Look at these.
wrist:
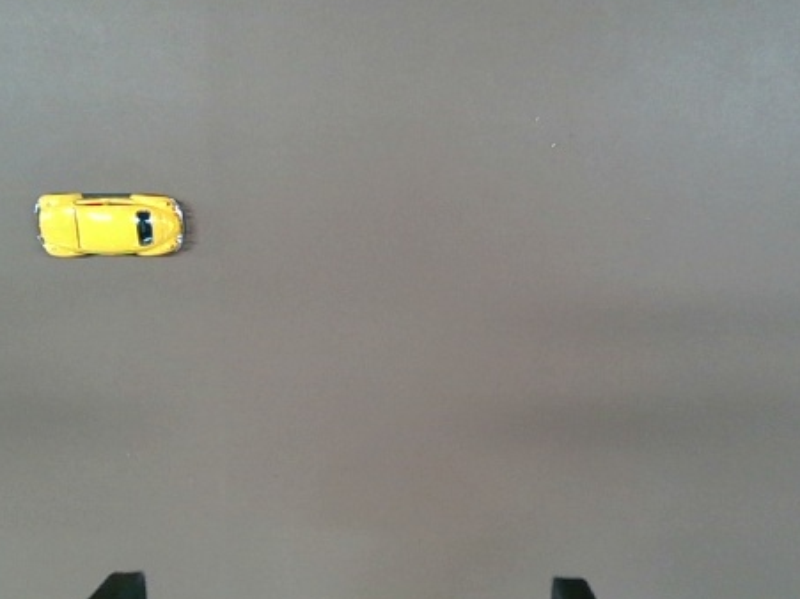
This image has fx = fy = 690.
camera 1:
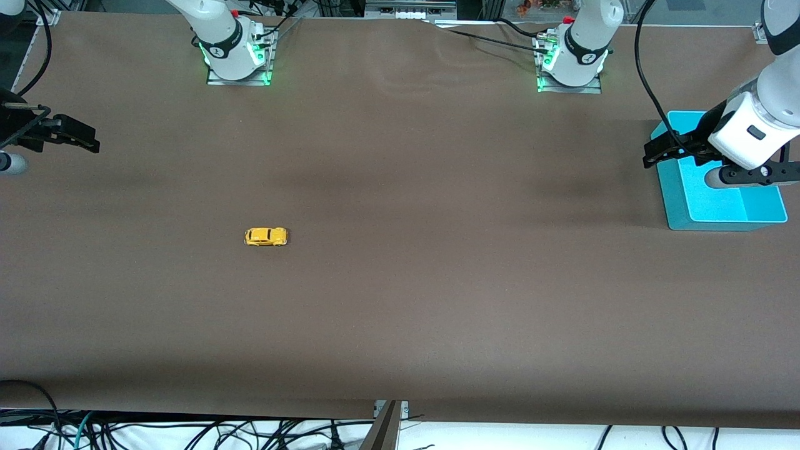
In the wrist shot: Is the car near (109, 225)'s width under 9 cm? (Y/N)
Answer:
Y.
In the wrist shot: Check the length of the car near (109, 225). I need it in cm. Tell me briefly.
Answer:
Around 10.8 cm long.
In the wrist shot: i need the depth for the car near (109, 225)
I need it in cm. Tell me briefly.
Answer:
Maybe 50.2 cm.
